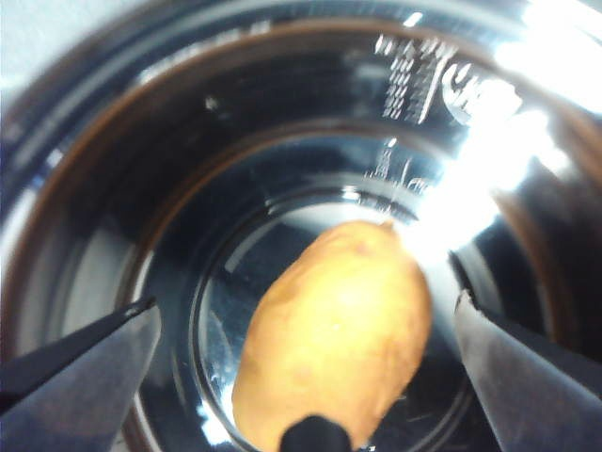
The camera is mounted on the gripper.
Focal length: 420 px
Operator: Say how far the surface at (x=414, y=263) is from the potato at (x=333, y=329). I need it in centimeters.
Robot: 3.9 centimetres
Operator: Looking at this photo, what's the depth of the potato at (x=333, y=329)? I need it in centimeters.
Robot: 13.3 centimetres
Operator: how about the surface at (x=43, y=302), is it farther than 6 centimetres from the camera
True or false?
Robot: true
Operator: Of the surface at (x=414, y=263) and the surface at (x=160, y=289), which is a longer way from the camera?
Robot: the surface at (x=160, y=289)
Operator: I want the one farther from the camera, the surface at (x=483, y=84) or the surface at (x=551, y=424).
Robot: the surface at (x=483, y=84)
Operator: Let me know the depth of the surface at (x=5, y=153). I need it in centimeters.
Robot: 13.2 centimetres
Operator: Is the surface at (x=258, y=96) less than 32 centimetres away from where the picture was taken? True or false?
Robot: true
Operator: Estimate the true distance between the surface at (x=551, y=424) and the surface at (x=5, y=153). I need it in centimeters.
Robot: 16.4 centimetres
